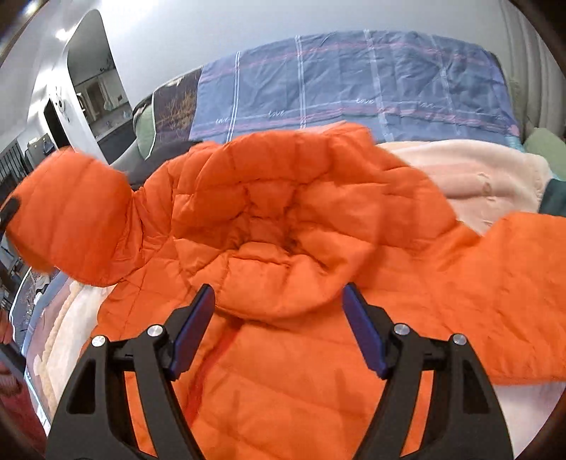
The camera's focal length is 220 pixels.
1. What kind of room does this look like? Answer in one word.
Bedroom
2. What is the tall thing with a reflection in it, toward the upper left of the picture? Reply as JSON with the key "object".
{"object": "mirror"}
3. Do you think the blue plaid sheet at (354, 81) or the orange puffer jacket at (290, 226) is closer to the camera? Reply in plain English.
Of the two, the blue plaid sheet at (354, 81) and the orange puffer jacket at (290, 226), the one nearest the camera is the orange puffer jacket.
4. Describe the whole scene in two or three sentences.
A bright orange garment is spread out over a bed, with its sleeves reaching to both sides. Behind it are a blue checked cover and some pale bedding, and a mirror stands toward the upper left. The black jaws of a gripper show at the bottom of the picture.
